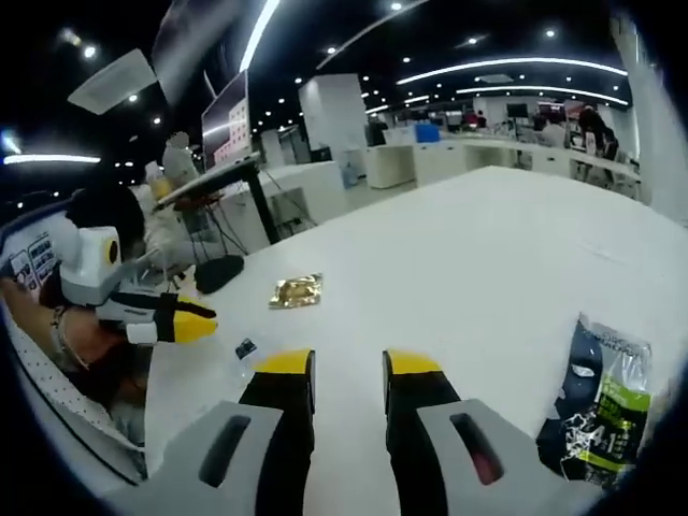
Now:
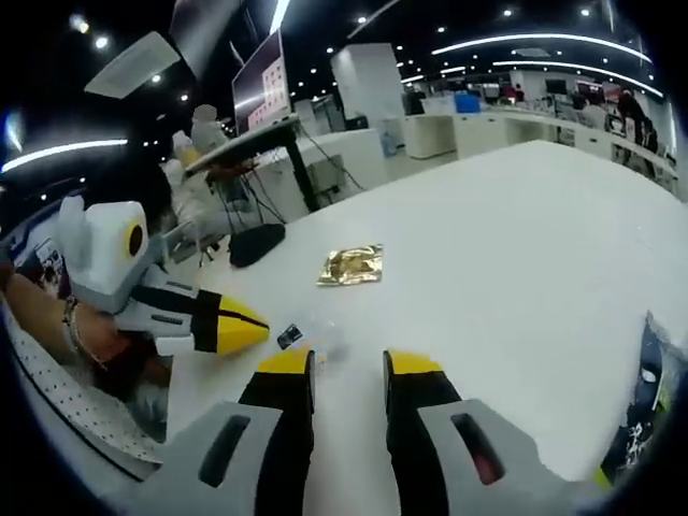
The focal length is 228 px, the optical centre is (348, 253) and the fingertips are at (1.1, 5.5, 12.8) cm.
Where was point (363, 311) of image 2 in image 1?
[308, 328]
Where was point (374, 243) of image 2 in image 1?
[316, 272]
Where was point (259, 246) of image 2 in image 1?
[223, 274]
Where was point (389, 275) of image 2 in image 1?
[330, 299]
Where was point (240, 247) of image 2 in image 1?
[205, 275]
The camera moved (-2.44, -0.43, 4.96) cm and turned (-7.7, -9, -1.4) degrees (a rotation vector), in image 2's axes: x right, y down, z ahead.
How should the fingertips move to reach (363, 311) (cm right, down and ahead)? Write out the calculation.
Match in image 1: (308, 328)
Lens distortion: too large to triangulate
Depth ≈ 18.6 cm
Right of the camera = (x − centre x) × depth / focal length = (363 − 348) × 18.6 / 228 = 1.2 cm
Down from the camera = (y − centre y) × depth / focal length = (311 − 253) × 18.6 / 228 = 4.7 cm
From the fingertips = (right, down, depth) − fingertips = (1.2, 4.7, 18.6) − (1.1, 5.5, 12.8) = (0.1, -0.8, 5.8) cm
Between the fingers? no
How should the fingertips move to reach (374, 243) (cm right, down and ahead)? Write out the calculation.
Match in image 1: (316, 272)
Lens distortion: small
Without the rotation = (316, 272) rotated by (7.7, 9, 1.4) degrees = (352, 241)
Disparity in x = 352 − 374 = -22 px
Pixels from centre = 352 − 348 = 4 px
Depth = (focal length × move right − pixels from centre × move ahead) / disparity = (228 × (-2.44) − 4 × 4.96) / (-22) = (-556.32 − 19.84) / (-22) = -576.16 / (-22) = 26.2 cm
Right of the camera = (x − centre x) × depth / focal length = (374 − 348) × 26.2 / 228 = 3.0 cm
Down from the camera = (y − centre y) × depth / focal length = (243 − 253) × 26.2 / 228 = -1.1 cm
From the fingertips = (right, down, depth) − fingertips = (3.0, -1.1, 26.2) − (1.1, 5.5, 12.8) = (1.9, -6.6, 13.4) cm
Between the fingers? no
